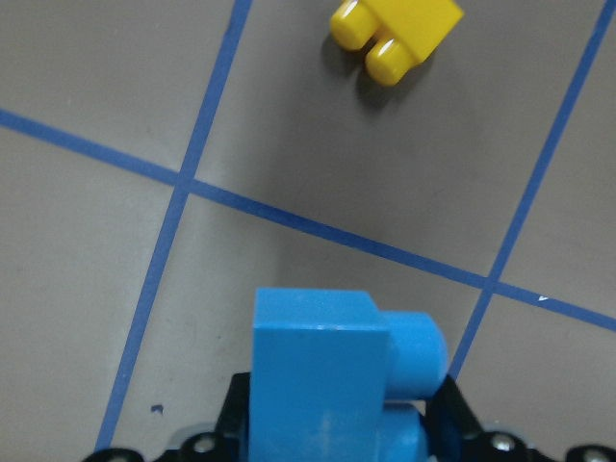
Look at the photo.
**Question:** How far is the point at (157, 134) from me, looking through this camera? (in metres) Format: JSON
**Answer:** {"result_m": 0.294}

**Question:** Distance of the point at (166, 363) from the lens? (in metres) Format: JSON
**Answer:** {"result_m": 0.323}

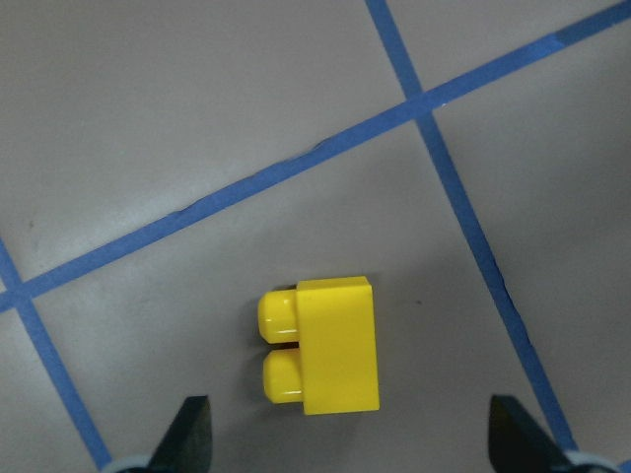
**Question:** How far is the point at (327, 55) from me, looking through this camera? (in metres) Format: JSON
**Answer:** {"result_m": 0.241}

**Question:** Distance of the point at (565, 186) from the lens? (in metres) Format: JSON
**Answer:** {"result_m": 0.247}

